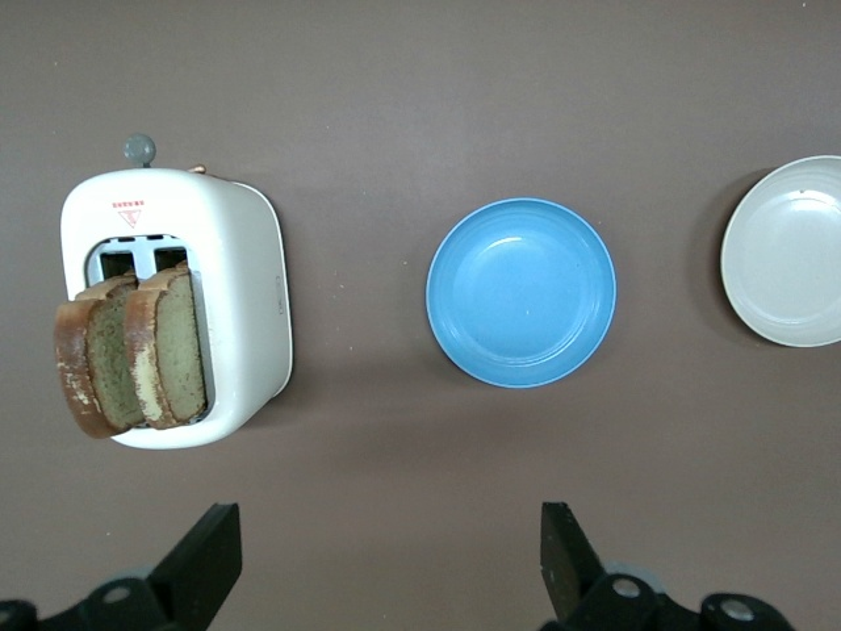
Operator: Were the white toaster dragged directly away from the gripper, would it drift left or right in this view?
Robot: Left.
Operator: To centre the white toaster in a zoomed-in view, which direction should the image itself be dragged, left or right?
Robot: Right.
